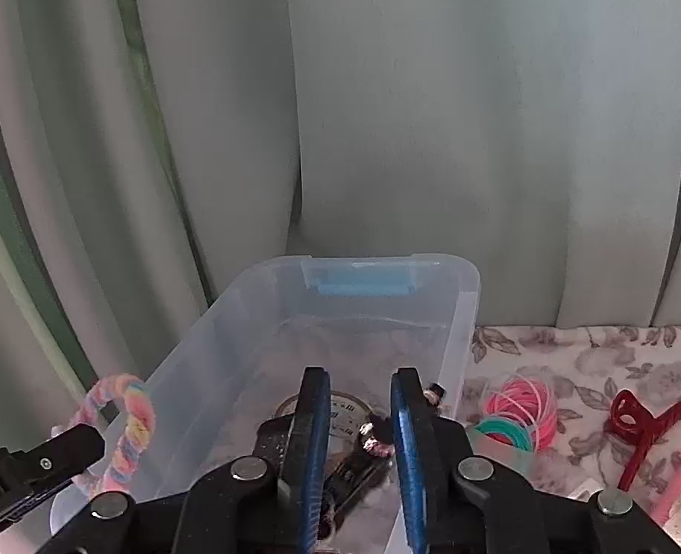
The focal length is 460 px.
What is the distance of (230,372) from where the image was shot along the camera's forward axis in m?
0.376

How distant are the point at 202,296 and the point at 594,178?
0.411 metres

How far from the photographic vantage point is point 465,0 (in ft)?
0.986

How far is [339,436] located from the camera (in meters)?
0.366

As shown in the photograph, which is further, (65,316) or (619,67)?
(65,316)

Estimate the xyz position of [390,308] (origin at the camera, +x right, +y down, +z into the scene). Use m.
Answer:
(0.044, 0.028, 0.398)

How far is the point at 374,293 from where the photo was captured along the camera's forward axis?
39.6cm

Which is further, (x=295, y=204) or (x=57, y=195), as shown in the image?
(x=295, y=204)

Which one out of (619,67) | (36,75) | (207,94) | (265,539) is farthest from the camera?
(207,94)

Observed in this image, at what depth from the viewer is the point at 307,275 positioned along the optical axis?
411 millimetres

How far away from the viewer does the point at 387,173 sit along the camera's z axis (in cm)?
41.5

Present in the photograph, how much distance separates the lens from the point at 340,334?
0.436 metres

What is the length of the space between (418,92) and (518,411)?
0.933 feet

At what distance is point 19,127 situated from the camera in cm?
26.4

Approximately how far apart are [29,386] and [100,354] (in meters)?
0.074

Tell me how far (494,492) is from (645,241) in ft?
1.282

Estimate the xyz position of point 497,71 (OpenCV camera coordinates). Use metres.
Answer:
(0.127, -0.167, 0.331)
